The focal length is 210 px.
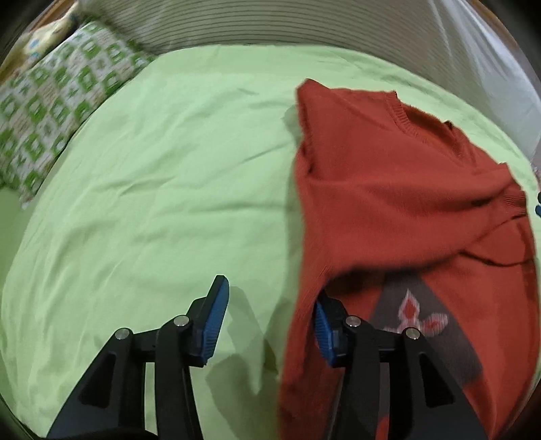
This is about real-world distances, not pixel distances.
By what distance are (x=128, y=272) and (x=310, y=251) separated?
13.7cm

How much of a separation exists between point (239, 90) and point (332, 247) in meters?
0.211

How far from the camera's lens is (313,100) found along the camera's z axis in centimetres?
18.0

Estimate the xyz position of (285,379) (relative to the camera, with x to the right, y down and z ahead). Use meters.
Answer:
(0.010, 0.090, 0.099)

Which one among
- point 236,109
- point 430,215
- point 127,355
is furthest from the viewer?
point 236,109

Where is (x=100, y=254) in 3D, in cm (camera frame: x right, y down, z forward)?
(-14.7, 2.5, 13.9)

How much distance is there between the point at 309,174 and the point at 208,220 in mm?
86

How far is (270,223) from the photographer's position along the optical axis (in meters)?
0.155

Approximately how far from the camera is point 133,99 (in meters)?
0.207

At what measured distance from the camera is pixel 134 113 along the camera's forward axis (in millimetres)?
199

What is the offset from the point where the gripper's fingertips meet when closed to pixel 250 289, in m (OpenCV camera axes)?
(-0.011, 0.007, 0.006)

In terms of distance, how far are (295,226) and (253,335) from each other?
3.26 inches

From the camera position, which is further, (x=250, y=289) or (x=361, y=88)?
(x=361, y=88)

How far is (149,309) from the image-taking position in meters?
0.126

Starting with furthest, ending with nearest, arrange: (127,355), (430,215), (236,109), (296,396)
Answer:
(236,109)
(430,215)
(296,396)
(127,355)

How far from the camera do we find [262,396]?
0.106 metres

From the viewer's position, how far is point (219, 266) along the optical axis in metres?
0.142

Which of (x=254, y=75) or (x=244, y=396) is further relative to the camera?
(x=254, y=75)

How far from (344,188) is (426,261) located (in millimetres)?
88

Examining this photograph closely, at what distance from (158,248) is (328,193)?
0.133m

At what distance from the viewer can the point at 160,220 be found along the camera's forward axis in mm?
154

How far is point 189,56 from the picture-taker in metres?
0.238

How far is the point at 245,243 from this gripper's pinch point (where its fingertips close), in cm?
3.3

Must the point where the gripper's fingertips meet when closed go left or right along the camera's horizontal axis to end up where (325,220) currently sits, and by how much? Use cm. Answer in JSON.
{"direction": "right", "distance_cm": 3.7}

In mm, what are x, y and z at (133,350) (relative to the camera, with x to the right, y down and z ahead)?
(-53, 48, 58)

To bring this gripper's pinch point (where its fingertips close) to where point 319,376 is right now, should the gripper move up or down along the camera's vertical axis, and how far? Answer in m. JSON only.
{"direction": "down", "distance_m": 0.059}

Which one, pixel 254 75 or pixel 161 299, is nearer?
pixel 161 299
